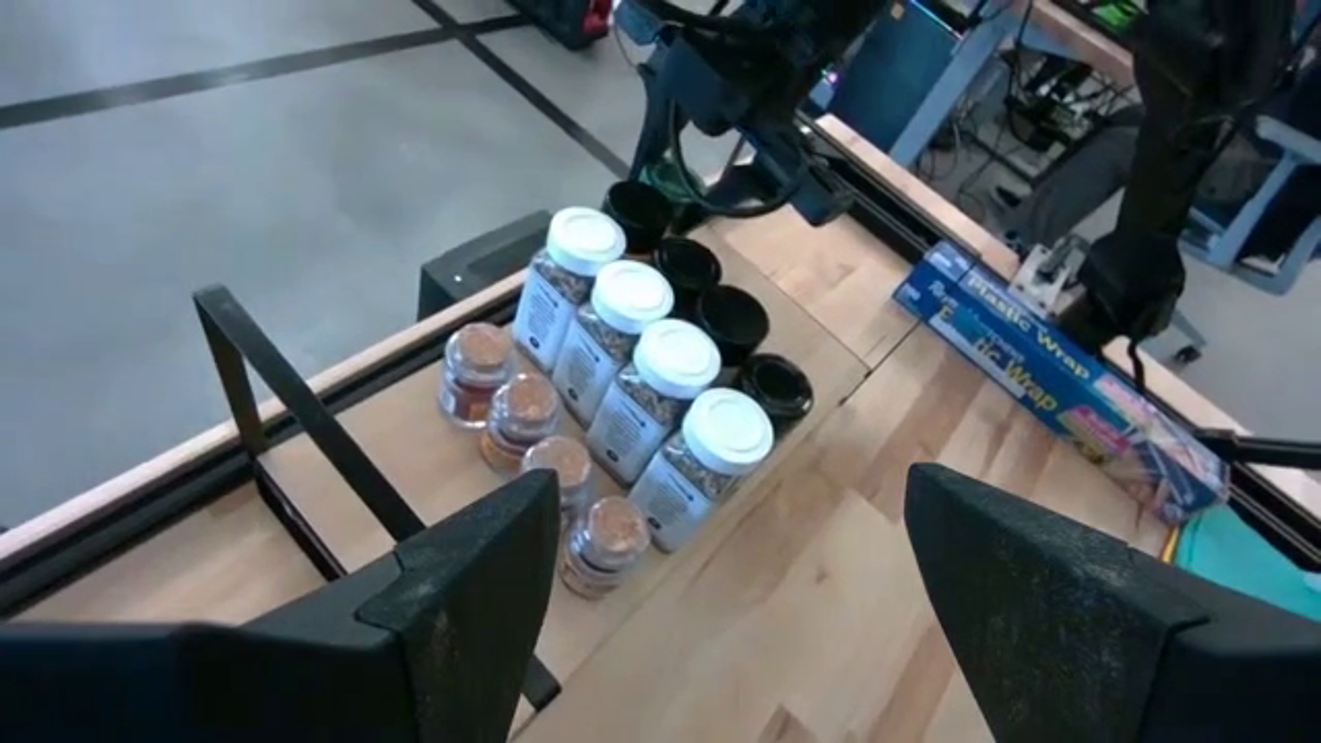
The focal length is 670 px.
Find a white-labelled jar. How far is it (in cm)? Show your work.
Location: (723, 442)
Endpoints: (669, 439), (728, 494)
Apparent span = sqrt((728 - 669)^2 + (494 - 439)^2) = 81 px
Physical span ≈ 4.1 cm
Distance = focal length * physical span / apparent span = 670 * 4.1 / 81 = 33.9 cm
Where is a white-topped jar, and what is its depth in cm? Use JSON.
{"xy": [585, 236], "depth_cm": 38.4}
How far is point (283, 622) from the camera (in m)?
0.060
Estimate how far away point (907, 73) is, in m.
2.333
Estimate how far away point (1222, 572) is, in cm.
60.2
